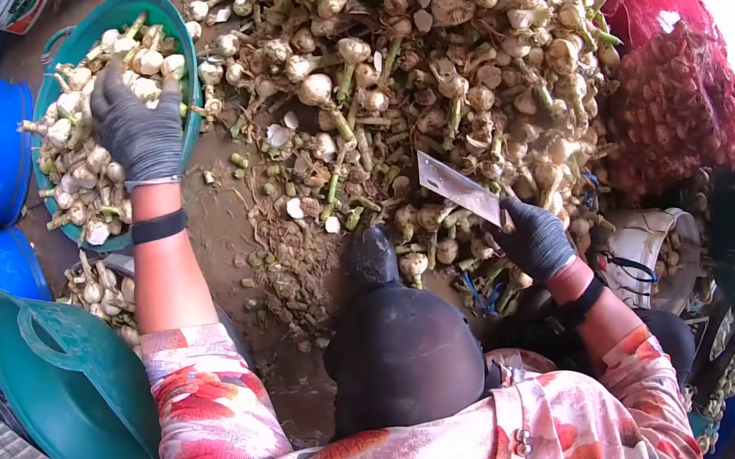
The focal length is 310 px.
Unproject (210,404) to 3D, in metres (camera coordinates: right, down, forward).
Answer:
(-0.132, 0.151, 0.211)

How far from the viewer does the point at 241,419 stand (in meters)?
0.21

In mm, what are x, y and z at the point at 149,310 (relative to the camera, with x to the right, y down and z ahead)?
(-210, 79, 240)

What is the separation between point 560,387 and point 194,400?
31.9 centimetres

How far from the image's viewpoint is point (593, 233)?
62.3 centimetres

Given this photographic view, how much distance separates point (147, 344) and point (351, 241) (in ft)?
1.46

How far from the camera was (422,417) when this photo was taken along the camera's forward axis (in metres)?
0.19

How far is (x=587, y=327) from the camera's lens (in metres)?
0.31

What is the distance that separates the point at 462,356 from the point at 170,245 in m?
0.28

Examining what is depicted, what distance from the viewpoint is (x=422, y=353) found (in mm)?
205

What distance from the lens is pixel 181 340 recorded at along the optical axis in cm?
24.4

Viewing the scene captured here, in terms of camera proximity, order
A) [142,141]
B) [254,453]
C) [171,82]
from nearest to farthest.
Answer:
[254,453], [142,141], [171,82]

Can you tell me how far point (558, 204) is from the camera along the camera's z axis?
0.49 m

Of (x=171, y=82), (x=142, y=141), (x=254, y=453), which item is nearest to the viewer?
(x=254, y=453)

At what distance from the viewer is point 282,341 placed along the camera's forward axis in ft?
2.22

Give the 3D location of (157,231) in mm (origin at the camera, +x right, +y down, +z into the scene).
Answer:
(-201, 2, 250)

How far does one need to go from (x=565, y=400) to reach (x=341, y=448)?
0.18 meters

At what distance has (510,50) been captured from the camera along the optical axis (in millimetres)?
384

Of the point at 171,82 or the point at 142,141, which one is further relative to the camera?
the point at 171,82

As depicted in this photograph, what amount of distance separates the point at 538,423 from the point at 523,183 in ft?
1.40

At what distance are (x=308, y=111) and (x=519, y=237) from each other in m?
0.45
